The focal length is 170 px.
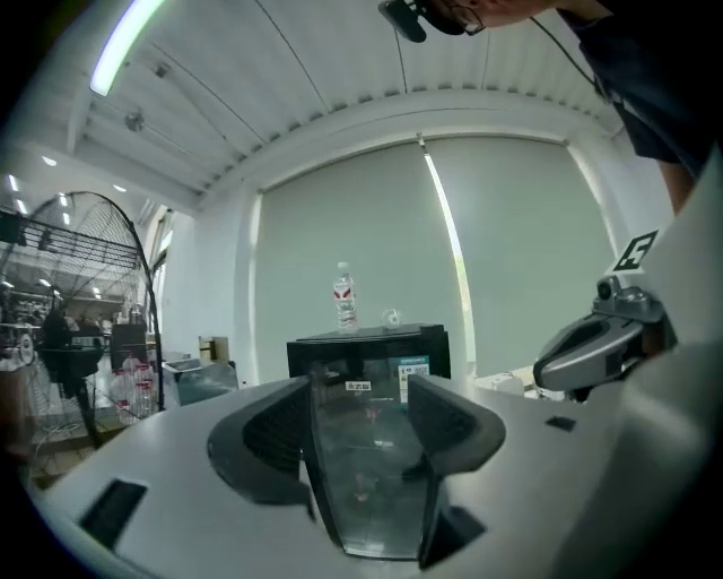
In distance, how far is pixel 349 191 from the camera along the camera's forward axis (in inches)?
52.41

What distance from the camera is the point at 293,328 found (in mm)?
1355

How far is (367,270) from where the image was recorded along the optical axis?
1.218m

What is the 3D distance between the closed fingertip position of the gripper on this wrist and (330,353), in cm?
30.8

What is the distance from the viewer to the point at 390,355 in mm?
365

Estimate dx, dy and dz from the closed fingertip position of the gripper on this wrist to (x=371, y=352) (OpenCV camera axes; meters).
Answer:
(0.022, 0.079, 0.265)

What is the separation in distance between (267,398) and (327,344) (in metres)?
0.343

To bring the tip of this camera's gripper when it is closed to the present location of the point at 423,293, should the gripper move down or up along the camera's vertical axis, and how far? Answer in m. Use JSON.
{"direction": "up", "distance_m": 0.056}

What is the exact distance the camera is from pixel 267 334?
4.693 feet

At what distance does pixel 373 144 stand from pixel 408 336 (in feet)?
5.636

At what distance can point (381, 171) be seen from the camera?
1265 mm

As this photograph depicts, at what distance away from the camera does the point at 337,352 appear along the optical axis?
15.43 inches

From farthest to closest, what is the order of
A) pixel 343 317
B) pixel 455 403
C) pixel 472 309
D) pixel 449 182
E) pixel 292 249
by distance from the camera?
pixel 292 249 → pixel 449 182 → pixel 472 309 → pixel 343 317 → pixel 455 403

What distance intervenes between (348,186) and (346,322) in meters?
1.299

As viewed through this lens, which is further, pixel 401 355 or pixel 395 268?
pixel 395 268

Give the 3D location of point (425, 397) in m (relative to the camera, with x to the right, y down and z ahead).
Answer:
(0.034, 0.053, 0.076)

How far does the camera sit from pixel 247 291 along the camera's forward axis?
1.457 meters

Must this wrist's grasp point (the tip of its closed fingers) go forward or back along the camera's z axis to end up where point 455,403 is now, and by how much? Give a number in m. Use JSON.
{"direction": "back", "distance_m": 0.053}

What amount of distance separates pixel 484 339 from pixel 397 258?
802 mm

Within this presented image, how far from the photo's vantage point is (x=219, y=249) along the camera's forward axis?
1.461 meters

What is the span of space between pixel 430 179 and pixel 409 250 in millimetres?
638

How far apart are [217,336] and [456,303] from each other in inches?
79.88

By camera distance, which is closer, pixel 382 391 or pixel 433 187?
pixel 382 391

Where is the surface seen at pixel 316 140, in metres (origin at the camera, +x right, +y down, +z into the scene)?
(-0.383, -1.434, 1.259)

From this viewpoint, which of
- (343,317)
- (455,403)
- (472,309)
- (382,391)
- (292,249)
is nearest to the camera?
(455,403)

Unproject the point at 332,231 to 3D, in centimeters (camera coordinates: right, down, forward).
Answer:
(-20.5, -51.1, 133.6)

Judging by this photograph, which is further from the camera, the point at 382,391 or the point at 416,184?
the point at 416,184
